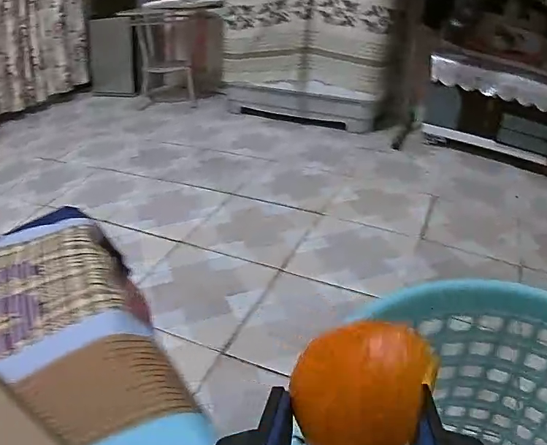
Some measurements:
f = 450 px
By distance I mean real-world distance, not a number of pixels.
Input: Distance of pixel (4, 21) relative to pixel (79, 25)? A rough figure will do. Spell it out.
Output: Fifty-five centimetres.
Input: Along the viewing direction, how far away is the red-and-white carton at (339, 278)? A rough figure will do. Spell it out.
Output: Not found.
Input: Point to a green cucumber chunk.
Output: Not in frame.
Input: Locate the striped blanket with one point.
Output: (71, 292)
